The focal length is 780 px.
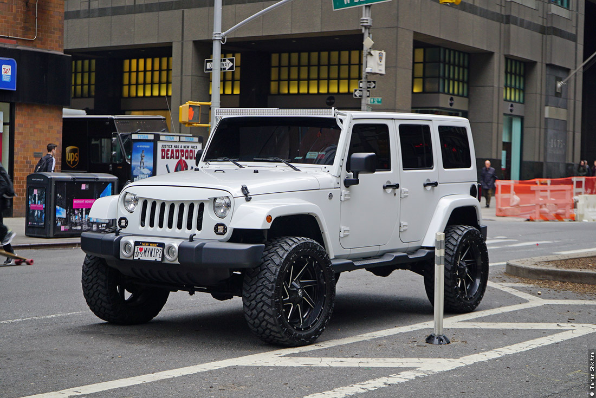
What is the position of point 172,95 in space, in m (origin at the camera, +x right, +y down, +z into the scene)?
(-5.70, -4.73, 35.59)

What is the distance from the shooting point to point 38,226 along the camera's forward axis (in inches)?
634

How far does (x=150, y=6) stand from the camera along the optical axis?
35438 mm

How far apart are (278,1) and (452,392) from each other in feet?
95.3

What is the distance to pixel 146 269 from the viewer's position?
21.5 ft

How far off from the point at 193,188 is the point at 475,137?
31328mm

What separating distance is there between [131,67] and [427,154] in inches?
1377

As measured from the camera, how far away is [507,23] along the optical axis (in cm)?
3656

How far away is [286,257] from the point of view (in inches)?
249

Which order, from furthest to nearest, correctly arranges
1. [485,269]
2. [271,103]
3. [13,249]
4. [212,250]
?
[271,103], [13,249], [485,269], [212,250]

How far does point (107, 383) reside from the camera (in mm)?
5328

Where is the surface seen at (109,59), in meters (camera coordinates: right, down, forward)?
(-9.87, -7.28, 40.91)

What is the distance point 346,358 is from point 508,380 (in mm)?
1263

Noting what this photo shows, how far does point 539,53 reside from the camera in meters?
39.6

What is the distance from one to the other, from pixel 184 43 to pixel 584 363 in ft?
101

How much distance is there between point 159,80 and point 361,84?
20.4m

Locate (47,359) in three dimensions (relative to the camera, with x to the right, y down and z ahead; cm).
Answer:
(-193, 124, 603)

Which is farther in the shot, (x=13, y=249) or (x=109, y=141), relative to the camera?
(x=109, y=141)

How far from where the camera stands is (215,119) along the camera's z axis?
26.7 ft

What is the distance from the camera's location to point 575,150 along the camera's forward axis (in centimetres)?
4391

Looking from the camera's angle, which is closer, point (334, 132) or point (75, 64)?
point (334, 132)

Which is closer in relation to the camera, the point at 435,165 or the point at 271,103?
the point at 435,165

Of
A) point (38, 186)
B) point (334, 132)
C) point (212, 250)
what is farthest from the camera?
point (38, 186)
